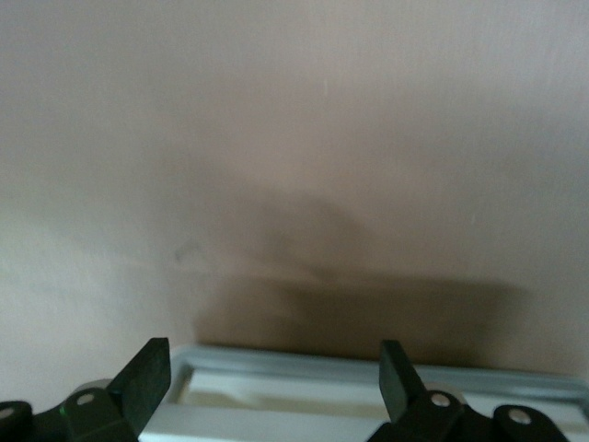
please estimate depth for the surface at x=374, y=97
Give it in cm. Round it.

~15 centimetres

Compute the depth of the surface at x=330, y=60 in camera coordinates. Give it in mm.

~143 millimetres

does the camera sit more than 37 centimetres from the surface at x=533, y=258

no

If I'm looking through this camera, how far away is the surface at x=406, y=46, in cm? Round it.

~14 centimetres

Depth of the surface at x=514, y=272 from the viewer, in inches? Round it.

~8 inches

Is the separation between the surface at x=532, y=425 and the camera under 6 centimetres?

no

